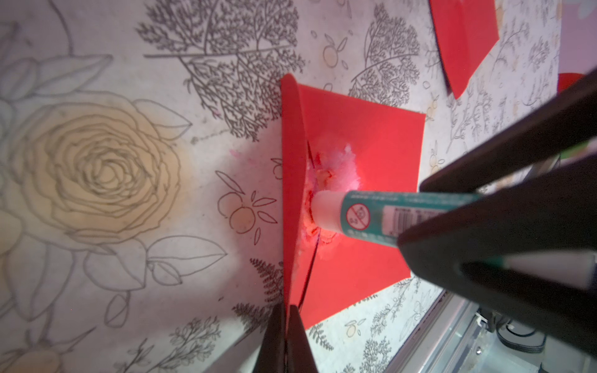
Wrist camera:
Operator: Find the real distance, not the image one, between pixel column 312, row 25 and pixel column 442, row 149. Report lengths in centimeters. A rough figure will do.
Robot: 14
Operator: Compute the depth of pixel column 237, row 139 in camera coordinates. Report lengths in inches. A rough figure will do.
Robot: 3
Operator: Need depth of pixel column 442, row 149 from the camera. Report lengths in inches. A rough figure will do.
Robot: 6
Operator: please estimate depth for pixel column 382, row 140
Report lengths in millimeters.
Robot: 122
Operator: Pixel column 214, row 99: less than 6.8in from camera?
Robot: yes
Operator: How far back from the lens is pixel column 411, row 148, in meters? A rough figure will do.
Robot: 0.14
